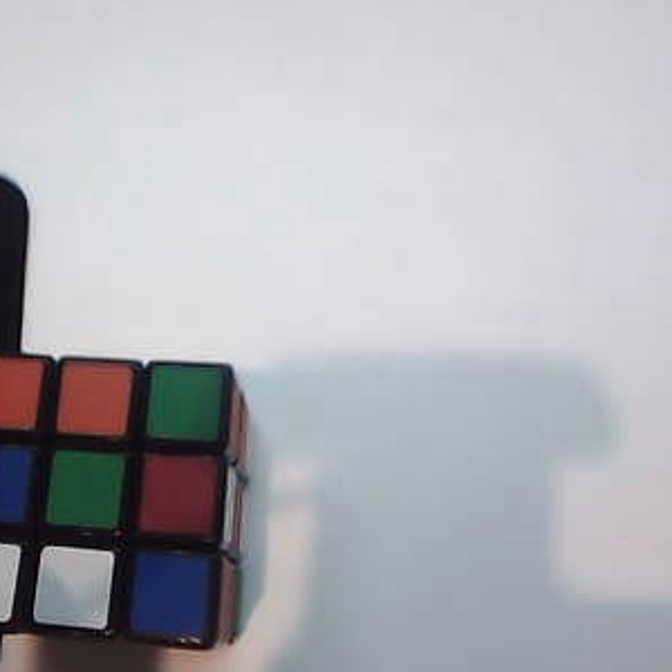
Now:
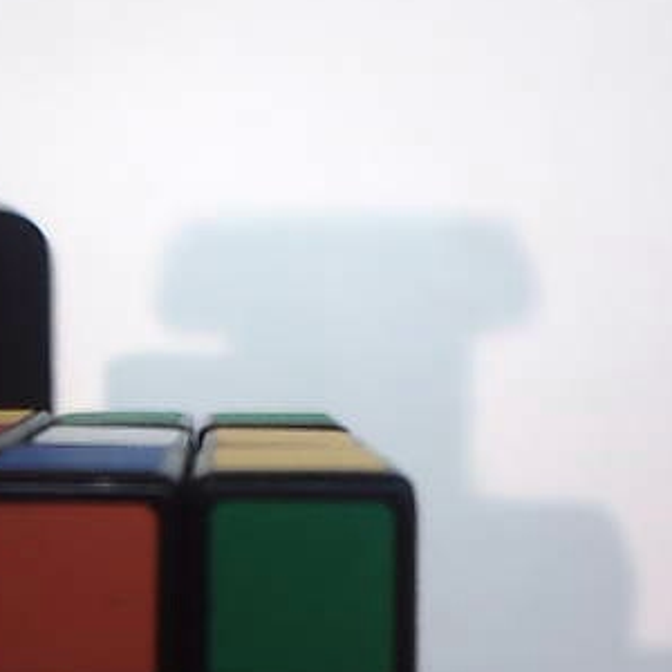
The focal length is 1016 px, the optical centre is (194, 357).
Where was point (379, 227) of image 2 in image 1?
[314, 190]
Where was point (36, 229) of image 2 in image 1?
[19, 192]
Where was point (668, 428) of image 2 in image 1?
[566, 364]
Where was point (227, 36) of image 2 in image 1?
[190, 34]
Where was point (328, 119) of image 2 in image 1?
[273, 101]
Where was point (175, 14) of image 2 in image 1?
[147, 16]
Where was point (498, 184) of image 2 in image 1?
[418, 155]
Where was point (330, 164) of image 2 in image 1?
[274, 138]
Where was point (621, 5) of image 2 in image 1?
[528, 6]
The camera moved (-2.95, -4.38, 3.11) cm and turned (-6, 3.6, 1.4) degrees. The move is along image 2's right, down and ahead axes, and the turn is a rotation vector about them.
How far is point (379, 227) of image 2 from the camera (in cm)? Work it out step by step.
Match in image 1: (314, 190)
Lens distortion: small
With the camera's turn undone = (314, 190) rotated by (6, -3.6, -1.4) degrees = (246, 77)
Disparity in y = 77 − 227 = -150 px
Pixels from centre = 77 − 357 = -280 px
Depth = (focal length × move down − pixels from centre × move ahead) / disparity = (1016 × (-4.38) − (-280) × 3.11) / (-150) = (-4450.08 − (-870.8)) / (-150) = -3579.28 / (-150) = 23.9 cm
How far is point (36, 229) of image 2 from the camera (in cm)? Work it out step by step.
Match in image 1: (19, 192)
Lens distortion: small
With the camera's turn undone = (19, 192) rotated by (6, -3.6, -1.4) degrees = (-58, 83)
Disparity in y = 83 − 229 = -146 px
Pixels from centre = 83 − 357 = -274 px
Depth = (focal length × move down − pixels from centre × move ahead) / disparity = (1016 × (-4.38) − (-274) × 3.11) / (-146) = (-4450.08 − (-852.14)) / (-146) = -3597.94 / (-146) = 24.6 cm
